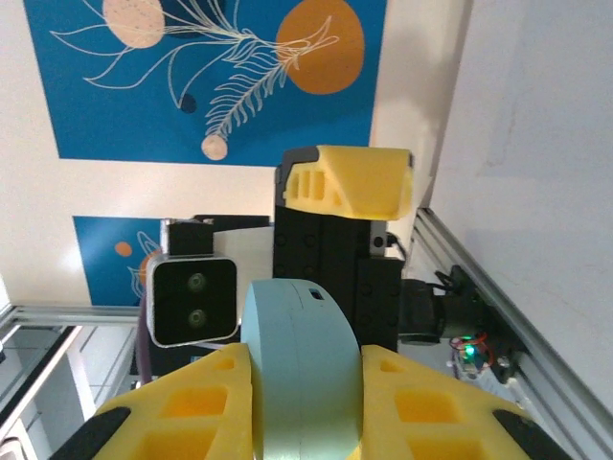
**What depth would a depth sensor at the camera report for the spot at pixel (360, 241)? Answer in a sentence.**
The distance from the camera to the spot at pixel (360, 241) is 19.6 centimetres.

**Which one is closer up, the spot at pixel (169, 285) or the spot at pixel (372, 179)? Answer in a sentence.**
Of the spot at pixel (169, 285) and the spot at pixel (372, 179), the camera is closer to the spot at pixel (372, 179).

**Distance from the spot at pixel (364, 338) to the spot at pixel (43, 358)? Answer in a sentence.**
The direct distance between the spot at pixel (43, 358) and the spot at pixel (364, 338) works out to 363.7 centimetres.

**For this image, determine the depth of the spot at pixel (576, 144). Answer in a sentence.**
The range from the camera to the spot at pixel (576, 144) is 38.3 centimetres.

